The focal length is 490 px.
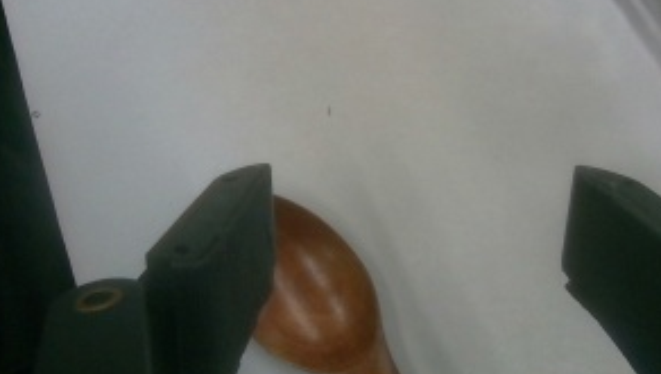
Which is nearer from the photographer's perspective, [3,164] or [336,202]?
[336,202]

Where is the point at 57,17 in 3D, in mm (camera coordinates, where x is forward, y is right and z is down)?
(201, -108, -68)

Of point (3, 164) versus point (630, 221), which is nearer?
point (630, 221)

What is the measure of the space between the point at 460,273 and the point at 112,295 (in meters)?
0.129

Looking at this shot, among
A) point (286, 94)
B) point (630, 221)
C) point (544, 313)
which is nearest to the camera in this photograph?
point (630, 221)

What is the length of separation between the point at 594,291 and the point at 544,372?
0.303 ft

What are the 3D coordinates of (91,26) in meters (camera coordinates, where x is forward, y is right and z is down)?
(0.200, -0.094, -0.064)

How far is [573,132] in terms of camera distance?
7.33 inches

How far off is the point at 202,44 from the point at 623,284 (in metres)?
0.172

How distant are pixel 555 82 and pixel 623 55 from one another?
35 mm

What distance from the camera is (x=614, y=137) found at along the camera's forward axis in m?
0.186

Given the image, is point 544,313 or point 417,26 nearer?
point 544,313

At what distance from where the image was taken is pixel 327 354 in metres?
0.152

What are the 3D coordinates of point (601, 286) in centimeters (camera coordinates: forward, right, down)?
(8.4, 4.8, 1.8)

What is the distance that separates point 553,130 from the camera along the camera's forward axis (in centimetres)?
18.7

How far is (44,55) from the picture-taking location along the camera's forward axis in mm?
197

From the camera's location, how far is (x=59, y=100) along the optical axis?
0.191 metres

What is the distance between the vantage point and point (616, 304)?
0.260ft

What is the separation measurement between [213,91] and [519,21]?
0.425ft

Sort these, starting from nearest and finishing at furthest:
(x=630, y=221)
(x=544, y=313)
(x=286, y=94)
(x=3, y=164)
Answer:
(x=630, y=221)
(x=544, y=313)
(x=286, y=94)
(x=3, y=164)

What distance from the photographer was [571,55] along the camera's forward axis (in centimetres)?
19.5

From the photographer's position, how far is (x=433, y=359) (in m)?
0.165
